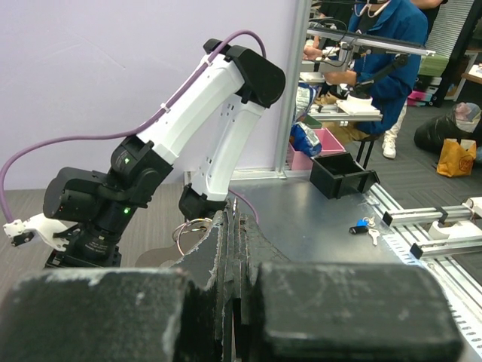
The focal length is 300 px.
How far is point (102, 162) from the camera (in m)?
0.81
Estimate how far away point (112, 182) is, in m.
0.41
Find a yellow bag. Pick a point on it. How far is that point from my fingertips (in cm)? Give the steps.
Where the fingertips would meet: pixel (235, 218), depth: about 14.9 cm
Yellow bag: pixel (457, 157), depth: about 254.6 cm
Ahead = object depth - fingertip depth = 254.6 - 14.9 = 239.7 cm
Right of the fingertips: about 188.3 cm
Down from the fingertips: about -23.9 cm
Total distance = sqrt(ahead^2 + right^2 + down^2) = sqrt(239.7^2 + 188.3^2 + (-23.9)^2) = 305.8 cm
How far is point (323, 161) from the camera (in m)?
0.89
